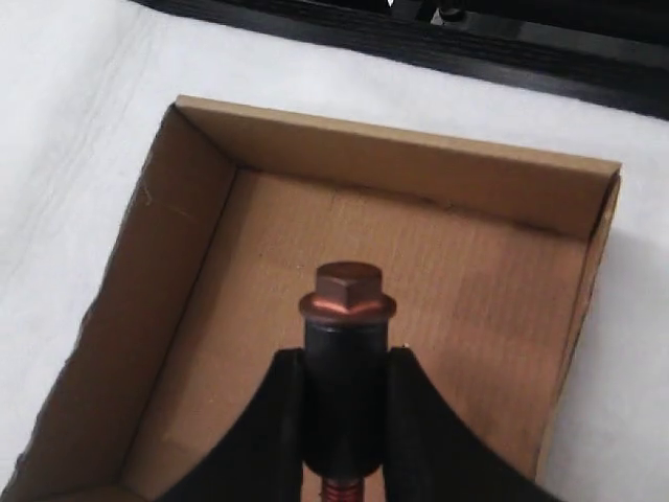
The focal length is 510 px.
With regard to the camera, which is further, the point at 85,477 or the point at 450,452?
the point at 85,477

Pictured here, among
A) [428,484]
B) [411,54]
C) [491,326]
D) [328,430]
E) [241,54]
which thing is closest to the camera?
[428,484]

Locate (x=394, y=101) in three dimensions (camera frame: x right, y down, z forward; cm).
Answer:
(2.3, -5.4, 21.7)

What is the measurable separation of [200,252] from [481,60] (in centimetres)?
14.1

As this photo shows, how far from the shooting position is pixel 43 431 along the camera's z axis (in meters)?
0.170

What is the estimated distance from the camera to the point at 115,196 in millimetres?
249

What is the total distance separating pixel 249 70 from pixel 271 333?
0.413ft

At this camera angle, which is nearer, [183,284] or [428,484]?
[428,484]

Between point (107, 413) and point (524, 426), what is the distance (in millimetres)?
149

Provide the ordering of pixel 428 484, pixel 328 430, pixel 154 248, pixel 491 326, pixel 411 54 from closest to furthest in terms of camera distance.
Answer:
1. pixel 428 484
2. pixel 328 430
3. pixel 491 326
4. pixel 154 248
5. pixel 411 54

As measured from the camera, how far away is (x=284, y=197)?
220 millimetres

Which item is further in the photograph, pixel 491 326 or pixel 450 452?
pixel 491 326

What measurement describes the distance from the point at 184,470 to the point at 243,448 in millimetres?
141

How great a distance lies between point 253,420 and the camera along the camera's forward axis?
86mm

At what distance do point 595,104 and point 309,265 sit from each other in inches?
4.89

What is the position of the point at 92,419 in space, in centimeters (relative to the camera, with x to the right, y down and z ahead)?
(-9.0, 6.9, 18.8)

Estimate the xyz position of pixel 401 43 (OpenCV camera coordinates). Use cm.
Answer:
(2.7, -8.0, 22.3)

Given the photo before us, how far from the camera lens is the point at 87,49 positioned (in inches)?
11.25

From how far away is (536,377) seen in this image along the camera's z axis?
0.169 meters

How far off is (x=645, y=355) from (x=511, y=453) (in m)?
0.052

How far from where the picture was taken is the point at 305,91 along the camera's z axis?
0.233 metres

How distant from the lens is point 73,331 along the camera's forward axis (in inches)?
9.22

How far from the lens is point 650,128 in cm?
18.4
